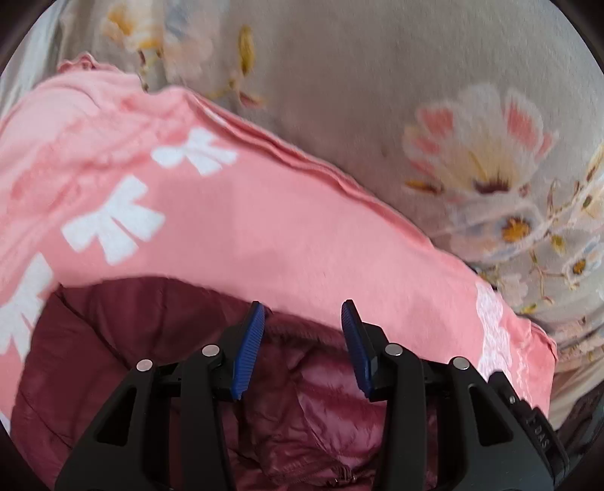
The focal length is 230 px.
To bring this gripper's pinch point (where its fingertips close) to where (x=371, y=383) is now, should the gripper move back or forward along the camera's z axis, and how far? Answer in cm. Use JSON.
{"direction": "back", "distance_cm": 6.6}

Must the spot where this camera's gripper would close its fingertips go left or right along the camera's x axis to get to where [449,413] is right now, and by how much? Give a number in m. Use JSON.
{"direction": "right", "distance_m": 0.047}

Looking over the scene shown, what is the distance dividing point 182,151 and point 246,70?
137mm

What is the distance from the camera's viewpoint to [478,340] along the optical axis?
0.289 metres

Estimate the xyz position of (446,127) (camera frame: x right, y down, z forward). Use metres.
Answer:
(0.159, -0.129, 0.196)

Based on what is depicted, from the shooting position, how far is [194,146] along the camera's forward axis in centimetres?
27.2

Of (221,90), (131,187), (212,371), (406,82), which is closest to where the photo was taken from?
(212,371)

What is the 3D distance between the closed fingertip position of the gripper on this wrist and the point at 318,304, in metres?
0.093

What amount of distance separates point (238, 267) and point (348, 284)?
11.6cm

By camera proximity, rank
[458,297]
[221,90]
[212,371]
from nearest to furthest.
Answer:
[212,371], [221,90], [458,297]

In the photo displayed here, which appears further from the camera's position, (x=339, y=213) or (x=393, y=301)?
(x=339, y=213)

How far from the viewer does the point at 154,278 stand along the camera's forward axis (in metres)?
0.154

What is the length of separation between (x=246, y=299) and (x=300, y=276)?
6.1cm

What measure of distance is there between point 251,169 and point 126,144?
0.595 ft

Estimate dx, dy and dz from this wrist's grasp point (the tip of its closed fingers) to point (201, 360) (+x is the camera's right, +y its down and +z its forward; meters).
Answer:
(-0.035, 0.005, -0.062)

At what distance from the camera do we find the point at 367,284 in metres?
0.251

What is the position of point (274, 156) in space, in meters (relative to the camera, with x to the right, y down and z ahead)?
(-0.039, -0.126, 0.311)

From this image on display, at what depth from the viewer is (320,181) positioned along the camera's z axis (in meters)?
0.324

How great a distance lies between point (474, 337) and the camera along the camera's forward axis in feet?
0.945

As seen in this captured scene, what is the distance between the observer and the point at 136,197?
0.207 m

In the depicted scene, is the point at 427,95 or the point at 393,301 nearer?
the point at 427,95

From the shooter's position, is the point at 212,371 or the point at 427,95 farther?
the point at 427,95

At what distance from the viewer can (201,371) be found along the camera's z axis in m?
0.063

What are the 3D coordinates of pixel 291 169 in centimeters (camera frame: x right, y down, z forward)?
(-1.5, -10.7, 31.8)

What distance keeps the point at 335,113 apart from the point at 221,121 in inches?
6.41

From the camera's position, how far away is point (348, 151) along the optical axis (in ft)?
0.935

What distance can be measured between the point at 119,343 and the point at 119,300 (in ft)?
0.111
